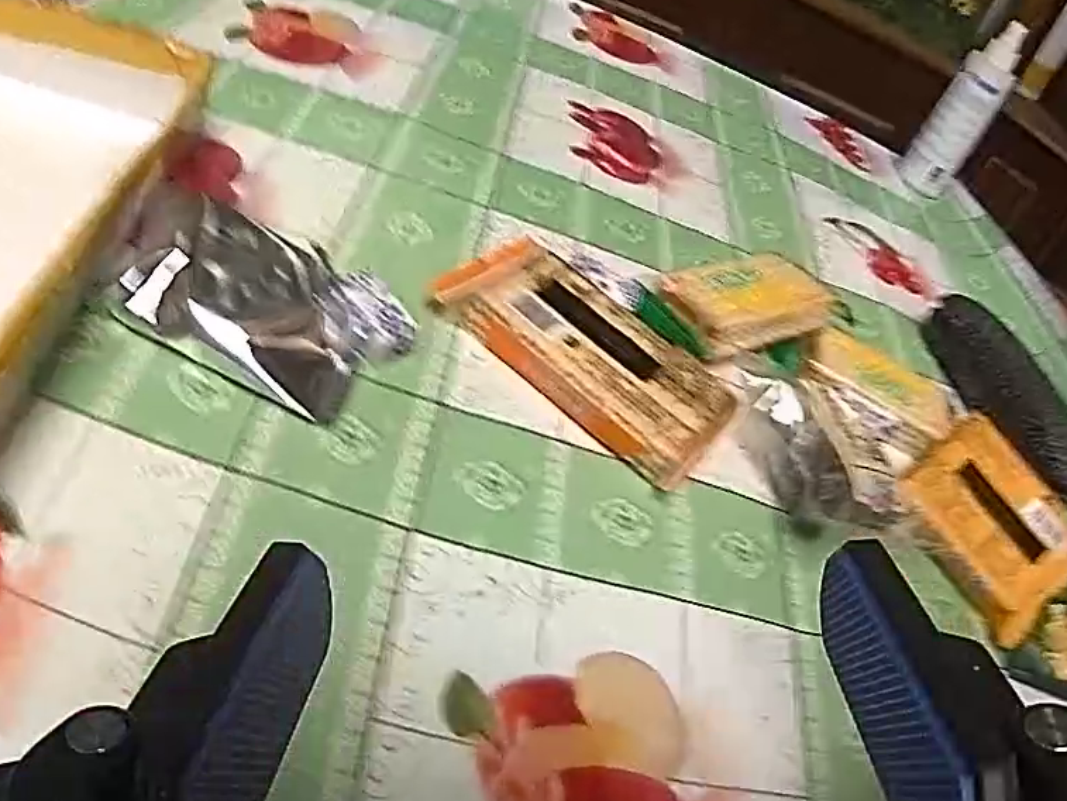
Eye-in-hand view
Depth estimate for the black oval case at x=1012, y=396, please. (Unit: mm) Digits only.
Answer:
430
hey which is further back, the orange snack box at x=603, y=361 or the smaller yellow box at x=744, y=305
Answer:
smaller yellow box
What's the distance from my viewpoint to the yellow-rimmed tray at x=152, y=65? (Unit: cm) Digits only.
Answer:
34
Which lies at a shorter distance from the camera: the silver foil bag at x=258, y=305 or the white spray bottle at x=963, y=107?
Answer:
silver foil bag
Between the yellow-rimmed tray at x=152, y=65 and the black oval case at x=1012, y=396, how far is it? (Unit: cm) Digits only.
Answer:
46
